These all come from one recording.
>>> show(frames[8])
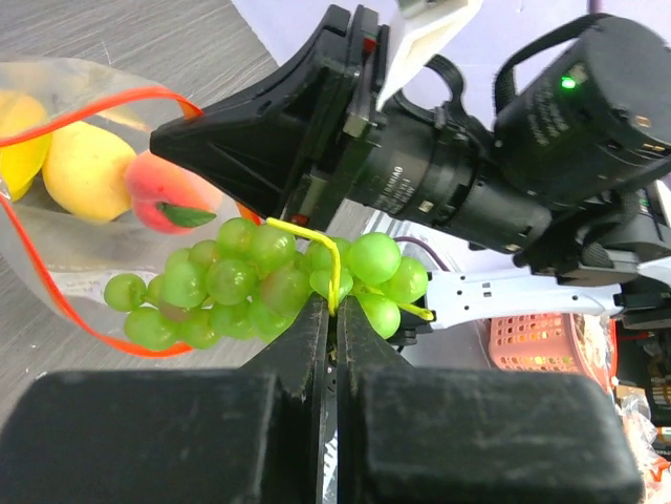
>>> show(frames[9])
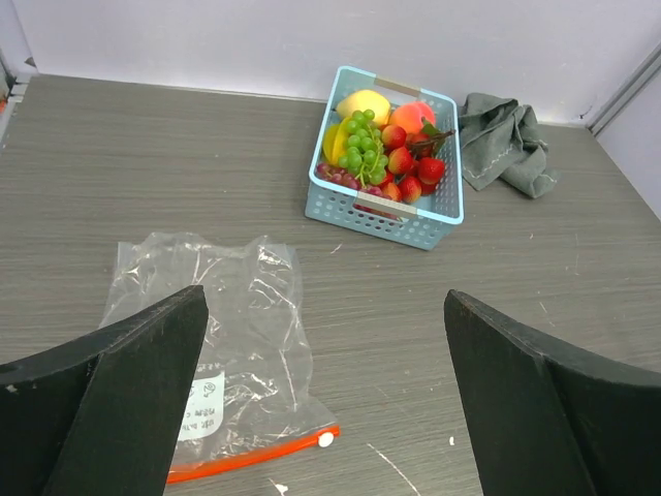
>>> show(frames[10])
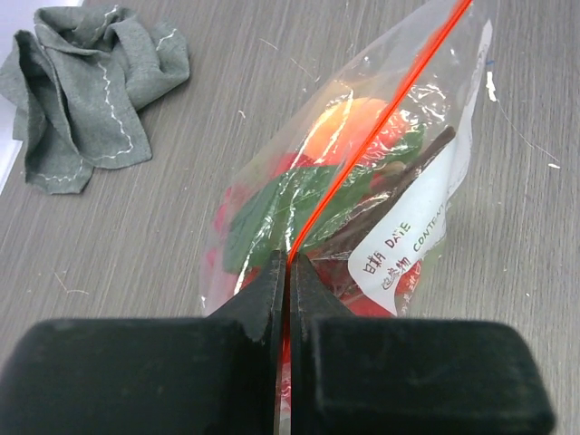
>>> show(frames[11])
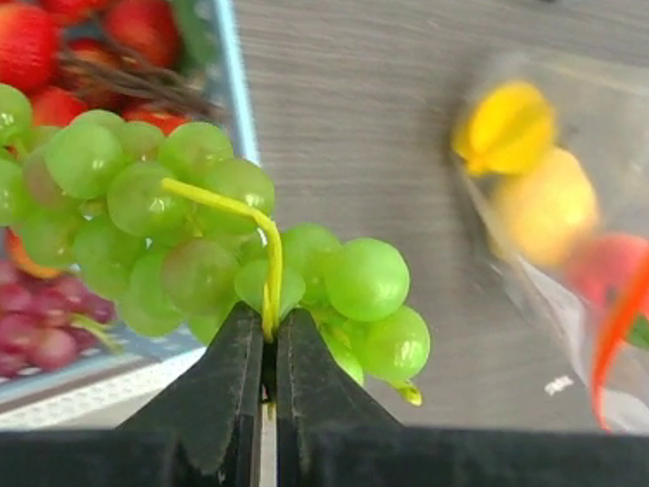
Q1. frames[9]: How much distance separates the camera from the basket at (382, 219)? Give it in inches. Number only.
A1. 21.3

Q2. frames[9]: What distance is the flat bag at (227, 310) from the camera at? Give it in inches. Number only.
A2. 17.9

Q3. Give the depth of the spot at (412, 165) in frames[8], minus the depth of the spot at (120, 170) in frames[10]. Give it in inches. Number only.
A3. -8.7

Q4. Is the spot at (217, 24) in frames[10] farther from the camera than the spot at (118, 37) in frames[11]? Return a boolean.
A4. True

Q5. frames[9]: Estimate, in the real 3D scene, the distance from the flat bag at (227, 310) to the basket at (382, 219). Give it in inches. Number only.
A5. 9.1

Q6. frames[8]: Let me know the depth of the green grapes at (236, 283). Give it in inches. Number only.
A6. 6.4

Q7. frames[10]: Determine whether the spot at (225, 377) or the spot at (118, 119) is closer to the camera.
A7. spot at (225, 377)

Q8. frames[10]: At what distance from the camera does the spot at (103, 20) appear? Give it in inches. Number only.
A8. 16.9

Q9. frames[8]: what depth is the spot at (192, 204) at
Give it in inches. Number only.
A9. 12.5

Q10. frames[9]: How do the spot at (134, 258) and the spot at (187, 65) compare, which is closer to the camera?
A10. spot at (134, 258)

